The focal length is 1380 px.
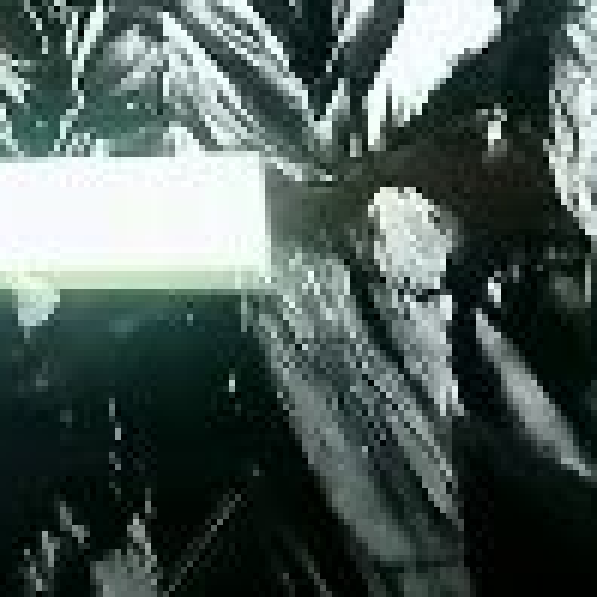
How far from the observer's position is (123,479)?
0.465 metres

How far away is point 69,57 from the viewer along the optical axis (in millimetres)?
435

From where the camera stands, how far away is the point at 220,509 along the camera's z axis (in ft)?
1.512

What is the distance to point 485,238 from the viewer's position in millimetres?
426

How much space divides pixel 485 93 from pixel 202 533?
0.171 m

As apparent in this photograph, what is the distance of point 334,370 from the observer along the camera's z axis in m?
0.443

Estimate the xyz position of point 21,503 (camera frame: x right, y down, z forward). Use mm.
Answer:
(-96, 71, 474)

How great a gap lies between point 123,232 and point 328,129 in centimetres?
7.5

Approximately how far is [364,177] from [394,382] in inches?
2.57

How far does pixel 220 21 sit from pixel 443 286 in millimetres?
106

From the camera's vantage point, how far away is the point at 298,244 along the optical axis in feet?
1.430

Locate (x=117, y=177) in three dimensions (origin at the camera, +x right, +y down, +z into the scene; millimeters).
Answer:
(-58, -39, 441)

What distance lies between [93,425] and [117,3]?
14.0cm

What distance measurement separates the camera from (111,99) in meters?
0.435

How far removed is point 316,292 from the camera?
0.438 m

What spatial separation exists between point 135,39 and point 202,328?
95mm

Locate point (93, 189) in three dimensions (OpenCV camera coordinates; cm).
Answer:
(-6.6, -3.5, 44.3)

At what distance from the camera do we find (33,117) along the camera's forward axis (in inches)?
17.38
